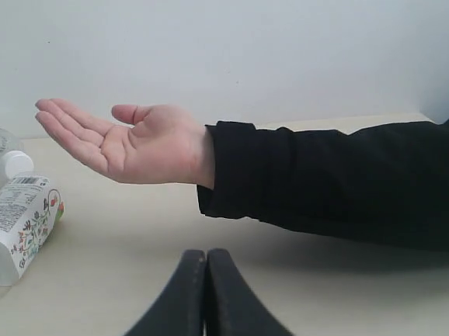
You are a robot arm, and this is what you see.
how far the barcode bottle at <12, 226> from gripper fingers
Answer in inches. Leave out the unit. 12.2
